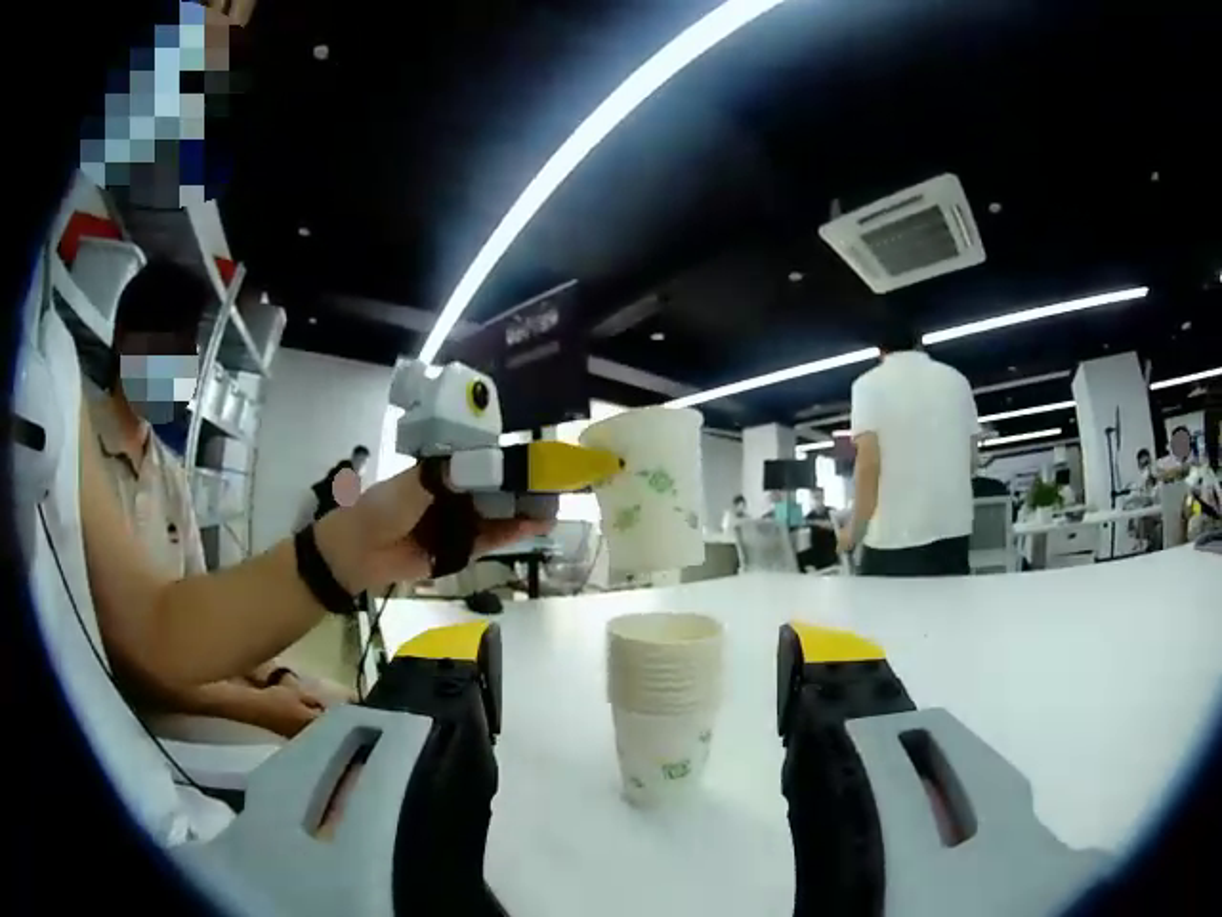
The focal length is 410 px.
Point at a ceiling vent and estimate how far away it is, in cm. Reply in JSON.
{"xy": [909, 237], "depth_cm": 181.0}
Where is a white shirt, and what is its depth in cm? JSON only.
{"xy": [913, 402], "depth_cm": 107.9}
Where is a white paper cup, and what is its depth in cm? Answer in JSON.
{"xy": [652, 501], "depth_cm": 20.7}
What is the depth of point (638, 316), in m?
3.68
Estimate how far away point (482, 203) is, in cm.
227.5
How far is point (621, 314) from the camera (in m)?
3.67
